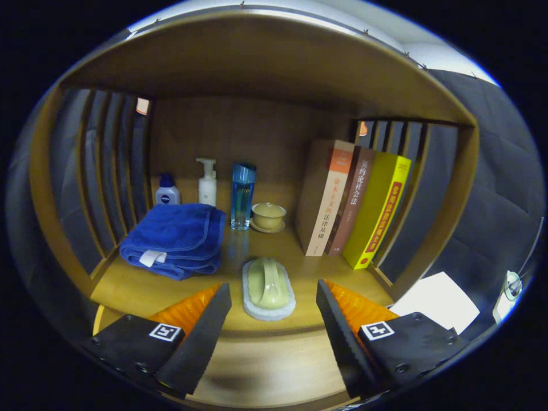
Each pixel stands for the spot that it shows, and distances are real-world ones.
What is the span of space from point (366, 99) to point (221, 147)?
0.351 metres

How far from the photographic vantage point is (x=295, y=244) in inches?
16.92

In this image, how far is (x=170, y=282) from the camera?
252 millimetres

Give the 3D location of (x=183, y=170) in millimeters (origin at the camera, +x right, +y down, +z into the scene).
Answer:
(-232, -106, 434)

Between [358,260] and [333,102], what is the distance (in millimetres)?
394

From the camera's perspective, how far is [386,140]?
1.115 ft

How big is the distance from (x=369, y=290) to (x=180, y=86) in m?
0.599

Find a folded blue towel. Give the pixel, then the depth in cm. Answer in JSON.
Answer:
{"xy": [174, 238], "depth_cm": 28.2}

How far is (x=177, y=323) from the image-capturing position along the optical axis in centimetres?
7.2

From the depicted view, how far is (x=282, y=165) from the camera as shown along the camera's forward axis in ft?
1.575

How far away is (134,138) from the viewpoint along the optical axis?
302 millimetres

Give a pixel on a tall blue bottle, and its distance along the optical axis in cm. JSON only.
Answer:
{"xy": [242, 196], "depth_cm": 43.2}

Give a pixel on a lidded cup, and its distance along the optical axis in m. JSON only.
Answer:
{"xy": [268, 216], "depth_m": 0.429}

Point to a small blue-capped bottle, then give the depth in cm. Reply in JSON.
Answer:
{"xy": [167, 192], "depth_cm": 40.8}

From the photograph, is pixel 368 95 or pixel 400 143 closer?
pixel 368 95

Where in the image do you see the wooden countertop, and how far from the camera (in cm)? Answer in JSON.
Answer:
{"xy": [153, 288], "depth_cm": 22.8}

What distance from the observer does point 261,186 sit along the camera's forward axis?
49.2cm

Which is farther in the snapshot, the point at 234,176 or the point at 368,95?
the point at 234,176

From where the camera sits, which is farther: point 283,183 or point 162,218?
point 283,183

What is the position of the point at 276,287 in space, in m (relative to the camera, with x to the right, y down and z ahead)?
(0.004, 0.126, 0.230)

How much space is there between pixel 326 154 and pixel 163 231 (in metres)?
0.348

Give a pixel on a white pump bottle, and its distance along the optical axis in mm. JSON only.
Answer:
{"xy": [208, 182], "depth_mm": 425}

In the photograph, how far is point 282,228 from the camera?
475 millimetres
